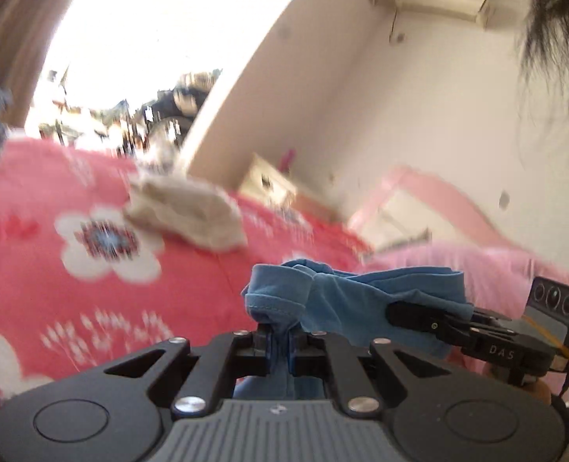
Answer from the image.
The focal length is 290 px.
Input: Point <388, 51> and point <223, 13>: which one is nearer to the camera? Answer in a sentence.
Output: Comparing point <388, 51> with point <223, 13>, the nearer to the camera is point <388, 51>.
Input: Camera-to-point <307, 107> range? Answer in a sentence.
Output: The camera is separated from point <307, 107> by 2.09 meters.
Input: depth of point <366, 164>
Answer in a sentence.
Output: The distance from the camera to point <366, 164> is 1.84 meters.
Input: For point <110, 112> and point <438, 105>, which is farther from the camera? Answer in a sentence.
Output: Ranking point <110, 112> and point <438, 105> by depth, the farther comes out as point <110, 112>.
Input: Estimate depth: point <295, 143>. Answer in a sentence.
Output: Point <295, 143> appears at a camera distance of 2.20 meters.
Input: Point <438, 105> and point <366, 164>: distance? Answer in a sentence.
Output: The distance from point <438, 105> to point <366, 164> is 0.62 meters.
